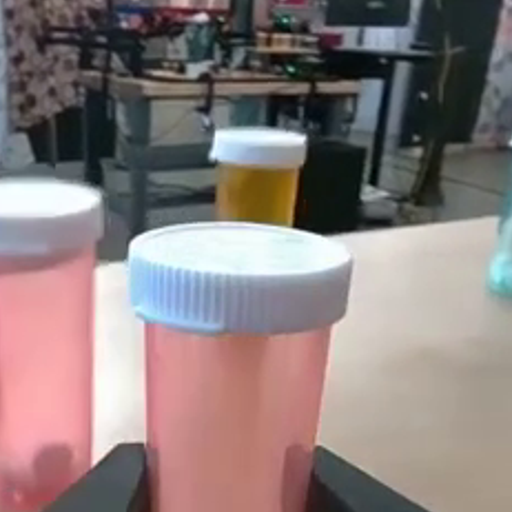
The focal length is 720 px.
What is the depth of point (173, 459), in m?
0.09
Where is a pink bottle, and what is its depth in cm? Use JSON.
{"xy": [238, 282], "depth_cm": 7.8}
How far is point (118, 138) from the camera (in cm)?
350.1
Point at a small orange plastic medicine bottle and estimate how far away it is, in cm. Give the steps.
Position in the image: (258, 154)
Endpoints: (218, 177), (298, 177)
Apparent size = 298 − 218 = 80 px
Physical size ≈ 2.3 cm
Distance = focal length × physical size / apparent size = 720 × 2.3 / 80 = 20.7 cm
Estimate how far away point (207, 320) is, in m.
0.08
